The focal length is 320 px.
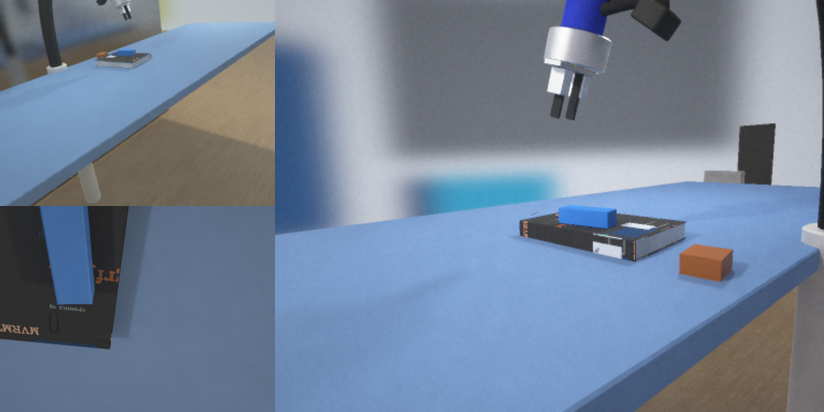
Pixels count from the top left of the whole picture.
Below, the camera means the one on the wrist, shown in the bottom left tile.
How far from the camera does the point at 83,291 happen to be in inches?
9.38

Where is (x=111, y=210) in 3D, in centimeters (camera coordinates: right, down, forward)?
(-1.9, -6.9, 22.8)

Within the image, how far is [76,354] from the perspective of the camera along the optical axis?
34.4 cm

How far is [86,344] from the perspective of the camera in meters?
0.303

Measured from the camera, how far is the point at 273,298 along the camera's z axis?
0.307 m

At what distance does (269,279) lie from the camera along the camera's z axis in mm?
295

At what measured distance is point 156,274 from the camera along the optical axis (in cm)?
28.8

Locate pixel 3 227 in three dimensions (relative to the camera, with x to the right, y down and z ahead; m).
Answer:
(-0.098, -0.059, 0.233)

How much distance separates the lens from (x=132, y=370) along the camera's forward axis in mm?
362

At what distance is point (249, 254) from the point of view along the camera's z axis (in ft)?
0.915

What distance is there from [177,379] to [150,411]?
7.0 centimetres
